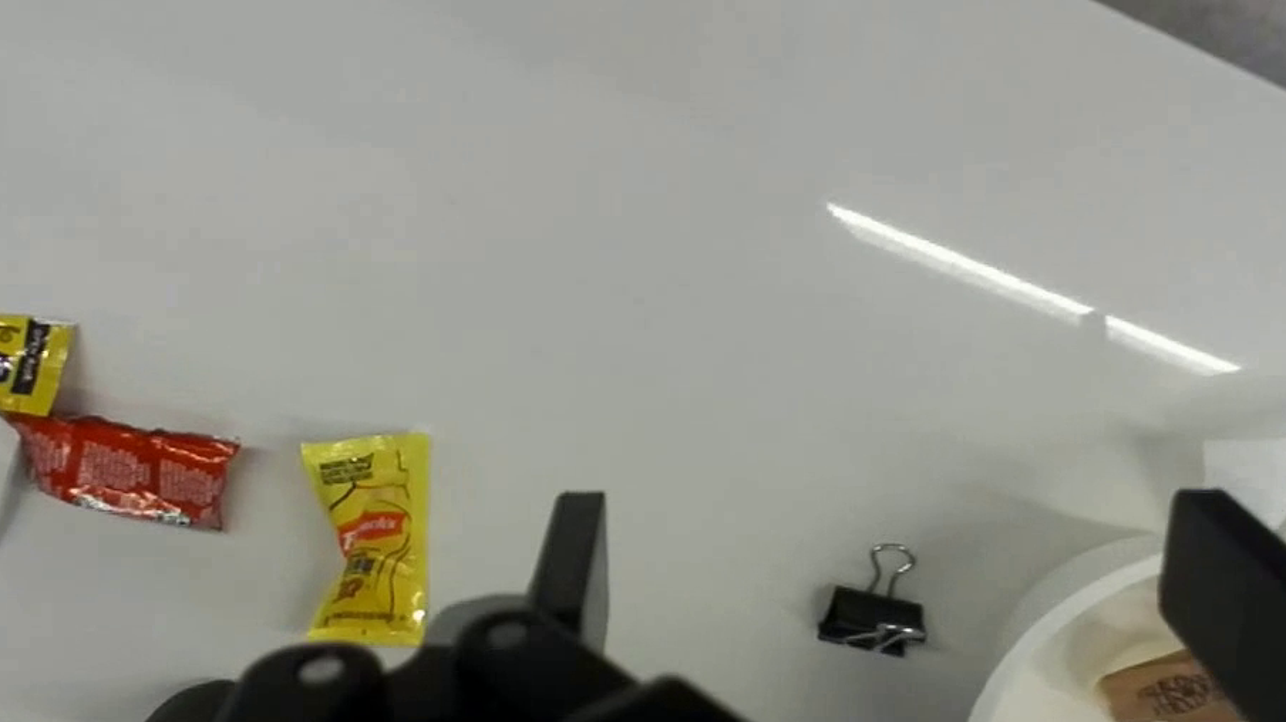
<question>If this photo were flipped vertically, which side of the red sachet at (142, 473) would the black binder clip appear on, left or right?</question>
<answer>right</answer>
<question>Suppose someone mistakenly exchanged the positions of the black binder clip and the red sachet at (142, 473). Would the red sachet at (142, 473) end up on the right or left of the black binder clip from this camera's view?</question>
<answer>right</answer>
